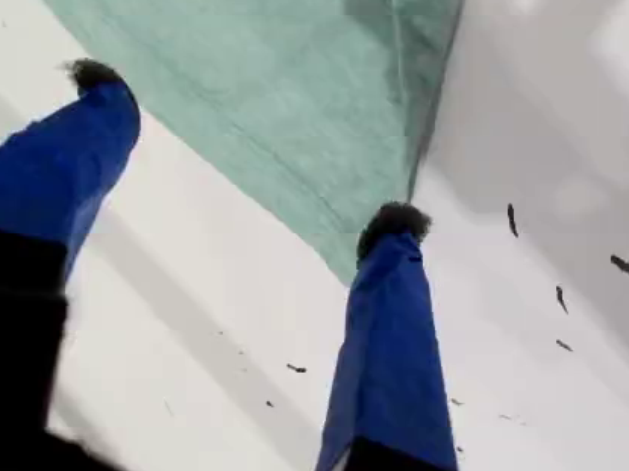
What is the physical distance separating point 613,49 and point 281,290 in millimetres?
158

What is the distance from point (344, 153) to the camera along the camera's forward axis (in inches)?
10.39

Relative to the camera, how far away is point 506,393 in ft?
0.82

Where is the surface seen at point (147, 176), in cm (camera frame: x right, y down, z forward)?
(-7.2, -2.6, 33.4)

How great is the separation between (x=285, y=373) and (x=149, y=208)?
0.319 feet

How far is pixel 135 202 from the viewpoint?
34.5 cm

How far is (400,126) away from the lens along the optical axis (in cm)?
24.5

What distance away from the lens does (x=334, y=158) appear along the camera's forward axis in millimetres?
267

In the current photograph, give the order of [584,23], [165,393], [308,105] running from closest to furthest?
[584,23], [308,105], [165,393]

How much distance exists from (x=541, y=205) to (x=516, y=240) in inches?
0.57

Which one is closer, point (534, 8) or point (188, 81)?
point (534, 8)

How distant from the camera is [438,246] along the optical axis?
24.7 centimetres

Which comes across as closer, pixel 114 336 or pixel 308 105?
pixel 308 105

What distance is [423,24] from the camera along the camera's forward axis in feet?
0.74

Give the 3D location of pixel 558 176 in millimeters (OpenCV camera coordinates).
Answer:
(72, -17, 216)

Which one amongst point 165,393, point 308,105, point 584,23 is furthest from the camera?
point 165,393

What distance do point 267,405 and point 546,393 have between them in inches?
5.29

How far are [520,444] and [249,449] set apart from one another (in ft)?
0.47

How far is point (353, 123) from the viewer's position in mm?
258

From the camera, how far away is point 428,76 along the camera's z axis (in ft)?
0.76

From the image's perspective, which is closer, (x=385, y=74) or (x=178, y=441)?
(x=385, y=74)

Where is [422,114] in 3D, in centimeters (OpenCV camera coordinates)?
(3.4, -3.8, 23.7)

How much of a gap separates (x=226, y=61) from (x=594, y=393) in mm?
176
